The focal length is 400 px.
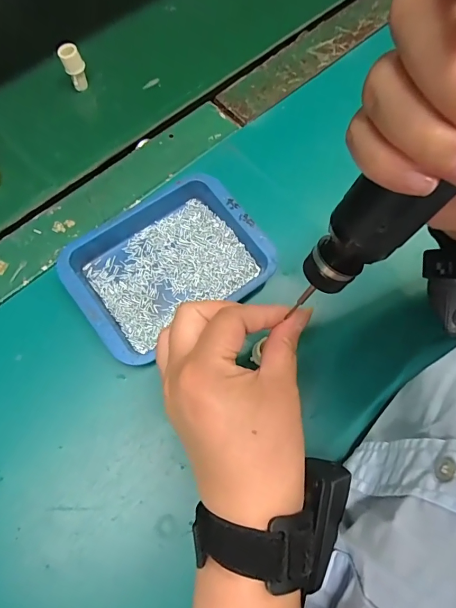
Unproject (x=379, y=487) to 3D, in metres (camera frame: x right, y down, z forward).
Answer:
(0.087, 0.106, 0.232)

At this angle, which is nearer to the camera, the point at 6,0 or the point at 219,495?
the point at 219,495

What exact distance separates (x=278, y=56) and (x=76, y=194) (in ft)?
0.89

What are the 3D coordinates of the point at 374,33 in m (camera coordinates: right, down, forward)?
(0.170, -0.314, 0.467)

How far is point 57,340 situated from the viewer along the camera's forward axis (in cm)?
32.9

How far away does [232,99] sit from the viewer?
418 mm

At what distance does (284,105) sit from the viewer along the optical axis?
422 mm

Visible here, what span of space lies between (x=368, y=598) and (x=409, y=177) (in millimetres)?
173

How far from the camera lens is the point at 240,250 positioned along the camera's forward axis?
356mm

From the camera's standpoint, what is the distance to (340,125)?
0.42 m

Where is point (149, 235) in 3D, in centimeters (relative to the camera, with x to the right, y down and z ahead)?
(-7.0, -6.2, 35.9)

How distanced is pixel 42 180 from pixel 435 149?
0.36 meters

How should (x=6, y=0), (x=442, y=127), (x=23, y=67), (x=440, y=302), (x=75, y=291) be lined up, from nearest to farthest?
1. (x=442, y=127)
2. (x=440, y=302)
3. (x=75, y=291)
4. (x=6, y=0)
5. (x=23, y=67)

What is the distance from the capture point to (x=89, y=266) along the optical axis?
0.35 metres

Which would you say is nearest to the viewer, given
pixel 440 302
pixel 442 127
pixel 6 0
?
pixel 442 127

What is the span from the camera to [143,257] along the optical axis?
0.35 m

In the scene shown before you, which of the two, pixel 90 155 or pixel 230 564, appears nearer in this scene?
pixel 230 564

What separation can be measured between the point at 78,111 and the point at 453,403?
16.48 inches

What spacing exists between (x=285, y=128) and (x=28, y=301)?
29.5 cm

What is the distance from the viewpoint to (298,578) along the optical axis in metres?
0.20

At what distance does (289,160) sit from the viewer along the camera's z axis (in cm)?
40.3

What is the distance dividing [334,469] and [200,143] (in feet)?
1.04

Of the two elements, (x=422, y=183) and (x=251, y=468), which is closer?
(x=422, y=183)
